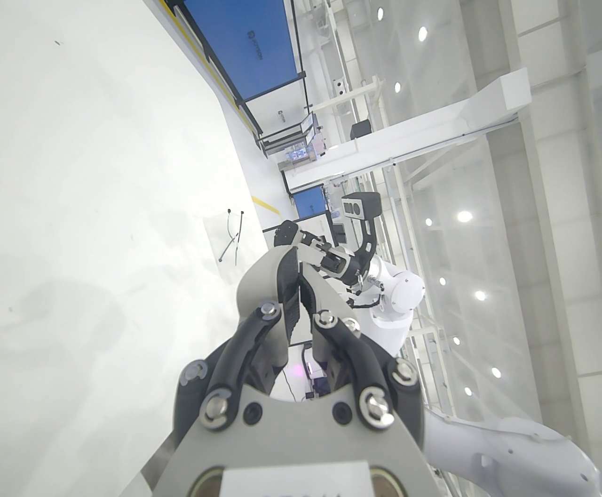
- Could you estimate how far pixel [352, 112] is from the camera in centimeters? Return JSON.
- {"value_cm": 453.7}
- Tell me the distance from the viewpoint to pixel [73, 472]. Use centimeters. Return JSON.
- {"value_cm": 11.9}
- Estimate depth: pixel [68, 248]. Use centimeters. Return JSON.
- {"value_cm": 15.5}
- pixel [313, 205] further from lens than pixel [531, 288]
Return JSON.
- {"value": true}
- From the camera, how far is pixel [123, 374] in centimeters? Return JSON.
- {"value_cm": 16.5}
- Estimate the true distance between pixel [68, 248] and pixel [107, 135]. Use centimeters. Return JSON.
- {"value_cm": 13.5}
- Between pixel [313, 205] and pixel [352, 112], how far is it in centimeters? Return JSON.
- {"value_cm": 212.1}
